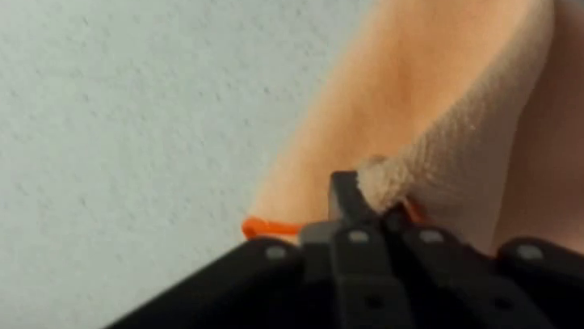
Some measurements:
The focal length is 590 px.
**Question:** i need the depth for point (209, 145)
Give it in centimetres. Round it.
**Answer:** 30 centimetres

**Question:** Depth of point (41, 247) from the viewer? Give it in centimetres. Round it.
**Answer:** 39 centimetres

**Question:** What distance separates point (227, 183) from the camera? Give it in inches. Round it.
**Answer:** 12 inches

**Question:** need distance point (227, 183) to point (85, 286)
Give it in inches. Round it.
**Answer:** 6 inches

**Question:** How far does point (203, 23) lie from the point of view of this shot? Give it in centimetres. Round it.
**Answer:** 27 centimetres

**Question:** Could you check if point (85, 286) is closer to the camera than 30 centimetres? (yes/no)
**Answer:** No

